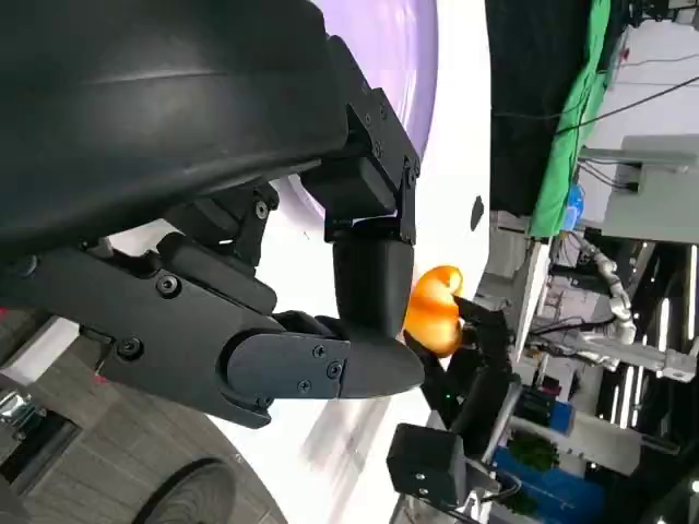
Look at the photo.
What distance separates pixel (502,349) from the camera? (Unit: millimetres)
Roughly 364 millimetres.
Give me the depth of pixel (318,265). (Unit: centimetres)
That's 31.2 centimetres.
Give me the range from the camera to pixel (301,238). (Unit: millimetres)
Somewhere near 288 millimetres.
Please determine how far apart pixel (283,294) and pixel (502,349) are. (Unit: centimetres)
approx 19.7 centimetres
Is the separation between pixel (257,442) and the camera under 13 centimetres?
nope
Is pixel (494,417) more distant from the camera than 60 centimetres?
nope
